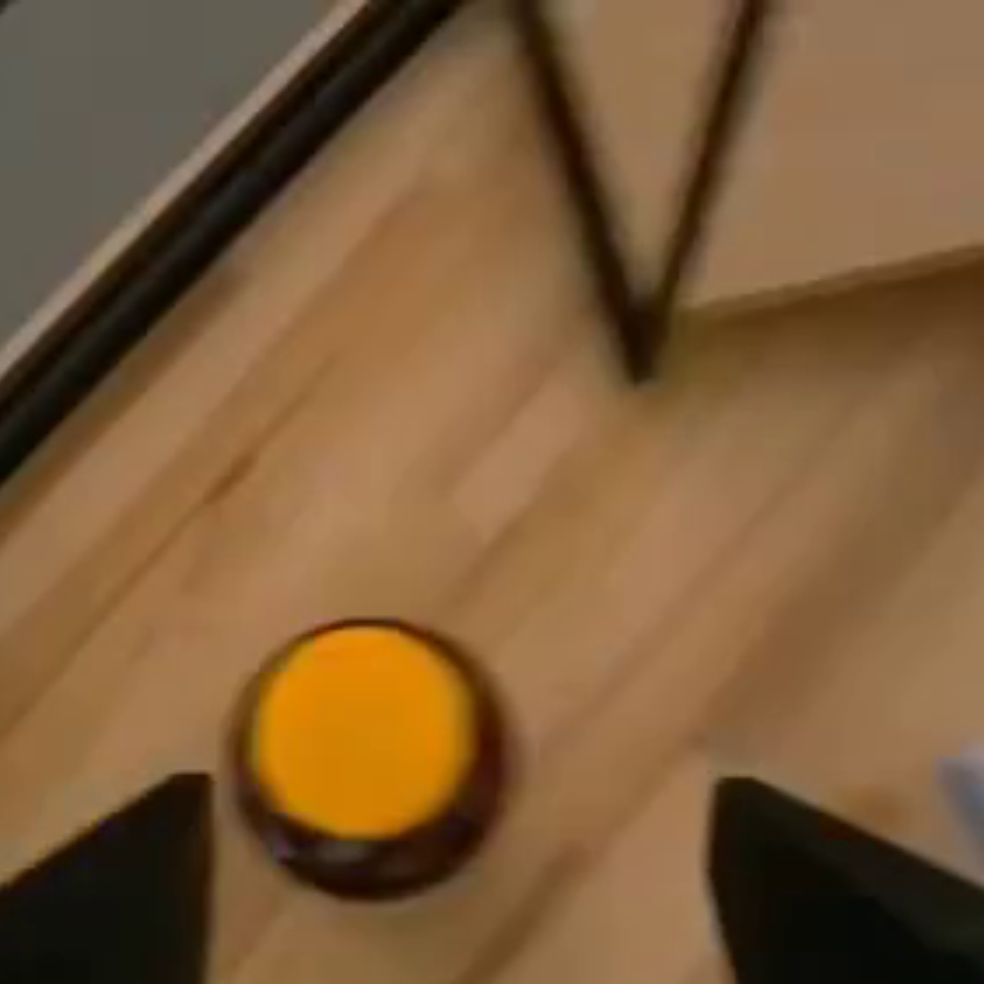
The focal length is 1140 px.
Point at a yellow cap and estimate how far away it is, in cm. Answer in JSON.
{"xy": [358, 737], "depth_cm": 24.5}
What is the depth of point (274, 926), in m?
0.367
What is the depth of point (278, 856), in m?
0.257
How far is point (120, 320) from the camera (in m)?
0.414
